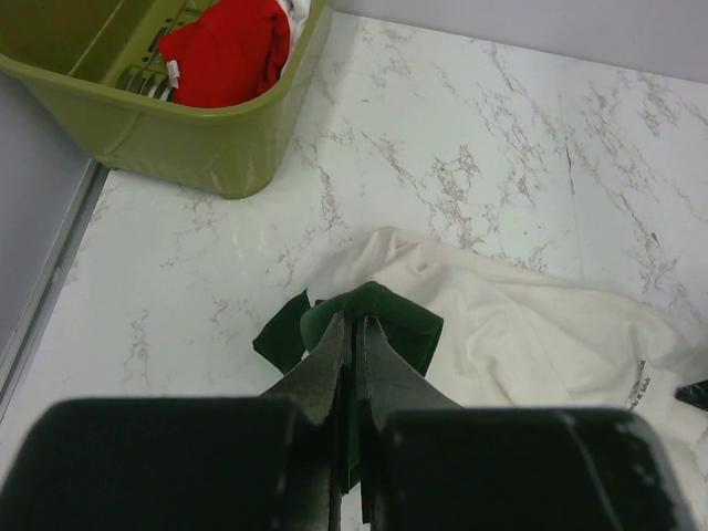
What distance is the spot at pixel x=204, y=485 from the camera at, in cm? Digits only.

3

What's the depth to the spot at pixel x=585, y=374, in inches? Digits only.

19

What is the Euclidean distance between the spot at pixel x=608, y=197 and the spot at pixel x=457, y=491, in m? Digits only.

0.66

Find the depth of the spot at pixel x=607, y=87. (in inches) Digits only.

27

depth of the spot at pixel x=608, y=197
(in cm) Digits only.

59

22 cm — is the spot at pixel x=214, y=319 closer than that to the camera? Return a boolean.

false

